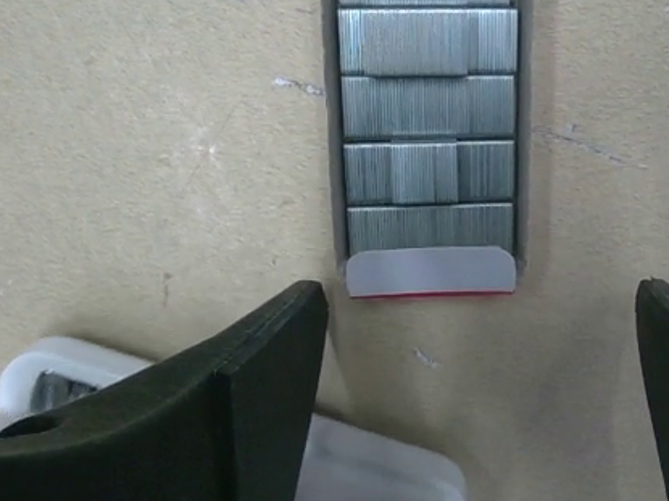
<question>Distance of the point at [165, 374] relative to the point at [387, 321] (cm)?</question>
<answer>7.1 cm.</answer>
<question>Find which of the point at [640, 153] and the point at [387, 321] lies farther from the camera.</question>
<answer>The point at [387, 321].</answer>
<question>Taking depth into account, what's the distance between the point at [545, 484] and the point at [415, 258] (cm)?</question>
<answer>7.1 cm.</answer>
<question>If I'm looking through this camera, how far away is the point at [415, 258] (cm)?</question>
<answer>14.9 cm.</answer>
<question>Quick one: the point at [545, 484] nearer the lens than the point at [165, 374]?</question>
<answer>Nope.</answer>
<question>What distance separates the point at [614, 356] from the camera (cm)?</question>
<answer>15.8 cm.</answer>
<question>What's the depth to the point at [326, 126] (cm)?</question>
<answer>15.0 cm.</answer>
